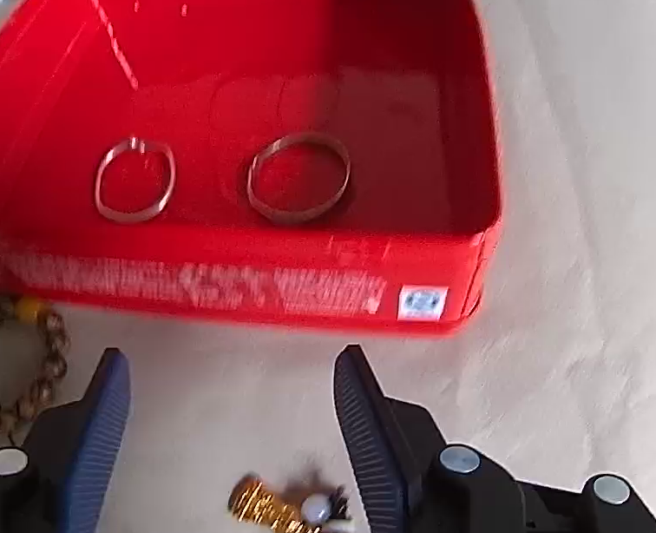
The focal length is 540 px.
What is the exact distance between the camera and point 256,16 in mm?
316

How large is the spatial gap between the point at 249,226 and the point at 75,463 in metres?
0.17

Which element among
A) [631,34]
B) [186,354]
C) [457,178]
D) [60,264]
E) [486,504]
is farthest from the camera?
[631,34]

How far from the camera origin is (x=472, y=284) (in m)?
0.17

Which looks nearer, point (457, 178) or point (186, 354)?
point (186, 354)

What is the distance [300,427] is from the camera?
19.0 centimetres

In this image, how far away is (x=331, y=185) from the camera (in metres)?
0.24

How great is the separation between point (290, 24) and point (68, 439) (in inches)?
11.48

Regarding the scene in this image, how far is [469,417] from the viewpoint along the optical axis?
0.609 ft

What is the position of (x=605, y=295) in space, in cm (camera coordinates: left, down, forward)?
(-11.6, 1.4, 20.1)

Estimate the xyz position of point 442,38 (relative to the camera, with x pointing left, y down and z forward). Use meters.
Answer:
(-0.068, -0.123, 0.272)

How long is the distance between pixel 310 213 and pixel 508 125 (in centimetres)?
11.0

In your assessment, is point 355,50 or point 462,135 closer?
point 462,135

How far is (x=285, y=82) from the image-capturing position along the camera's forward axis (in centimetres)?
28.1

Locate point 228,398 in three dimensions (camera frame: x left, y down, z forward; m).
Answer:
(0.037, 0.051, 0.198)

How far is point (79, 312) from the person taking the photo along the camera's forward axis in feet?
0.73

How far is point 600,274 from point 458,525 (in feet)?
0.56

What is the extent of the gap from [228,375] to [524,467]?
0.12 meters

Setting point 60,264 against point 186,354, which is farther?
point 186,354

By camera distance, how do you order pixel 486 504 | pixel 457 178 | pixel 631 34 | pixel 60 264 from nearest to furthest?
pixel 486 504 < pixel 60 264 < pixel 457 178 < pixel 631 34

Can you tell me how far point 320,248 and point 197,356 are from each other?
8.4 cm

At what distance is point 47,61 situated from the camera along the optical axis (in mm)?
283

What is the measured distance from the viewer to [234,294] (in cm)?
18.7
